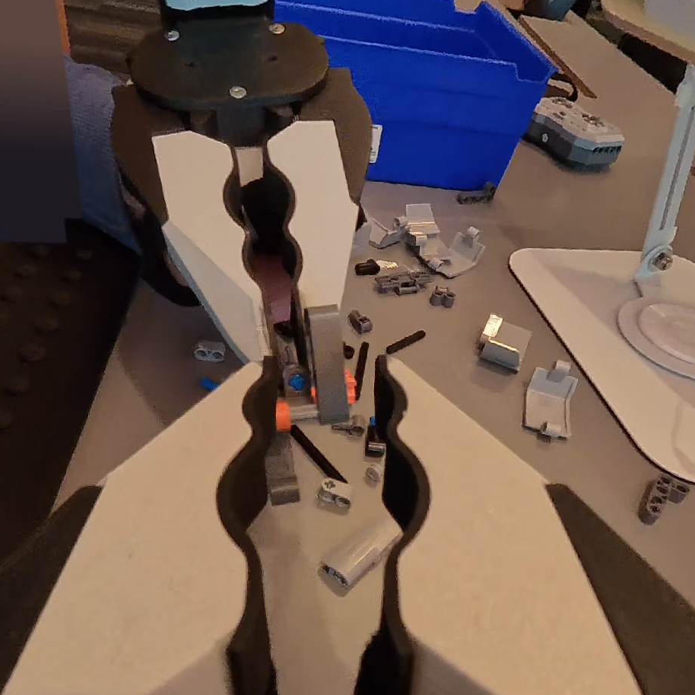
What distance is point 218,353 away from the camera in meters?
0.32

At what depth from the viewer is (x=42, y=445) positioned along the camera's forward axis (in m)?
0.24

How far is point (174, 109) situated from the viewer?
0.743 ft

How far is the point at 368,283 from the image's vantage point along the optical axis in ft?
1.35

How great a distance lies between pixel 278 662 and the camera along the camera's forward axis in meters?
0.20

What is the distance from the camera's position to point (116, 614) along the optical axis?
0.225 feet
